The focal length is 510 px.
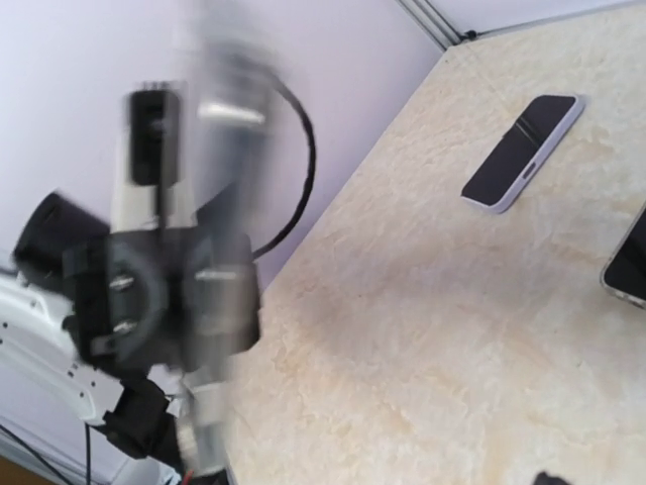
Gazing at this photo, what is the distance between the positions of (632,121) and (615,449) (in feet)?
0.954

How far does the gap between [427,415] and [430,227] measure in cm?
23.1

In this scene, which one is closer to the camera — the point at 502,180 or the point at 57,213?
the point at 57,213

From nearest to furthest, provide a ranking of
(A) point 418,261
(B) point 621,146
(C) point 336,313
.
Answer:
(B) point 621,146
(A) point 418,261
(C) point 336,313

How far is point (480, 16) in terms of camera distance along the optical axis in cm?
77.8

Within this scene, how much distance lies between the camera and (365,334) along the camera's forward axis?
0.535 m

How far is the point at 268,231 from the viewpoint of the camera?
0.850m

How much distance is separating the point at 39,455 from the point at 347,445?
0.601 meters

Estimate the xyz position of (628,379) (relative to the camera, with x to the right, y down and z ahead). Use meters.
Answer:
(0.192, 0.084, 0.284)

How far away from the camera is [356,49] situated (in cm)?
84.7

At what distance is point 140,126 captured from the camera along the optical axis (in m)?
0.250

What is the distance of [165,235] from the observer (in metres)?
0.245

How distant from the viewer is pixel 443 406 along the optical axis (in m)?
0.392

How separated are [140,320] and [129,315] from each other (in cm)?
1.3

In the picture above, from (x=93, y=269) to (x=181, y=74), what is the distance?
0.588 metres

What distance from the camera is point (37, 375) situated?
0.509 meters

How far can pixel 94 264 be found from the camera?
24.3cm

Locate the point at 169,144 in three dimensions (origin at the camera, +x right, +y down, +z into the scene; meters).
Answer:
(-0.077, -0.050, 0.257)

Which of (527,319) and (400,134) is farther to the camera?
(400,134)

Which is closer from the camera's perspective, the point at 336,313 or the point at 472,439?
the point at 472,439

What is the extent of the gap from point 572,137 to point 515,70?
206 millimetres

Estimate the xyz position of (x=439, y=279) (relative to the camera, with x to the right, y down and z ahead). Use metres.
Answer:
(0.119, 0.036, 0.498)

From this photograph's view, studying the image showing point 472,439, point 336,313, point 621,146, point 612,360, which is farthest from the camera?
point 336,313
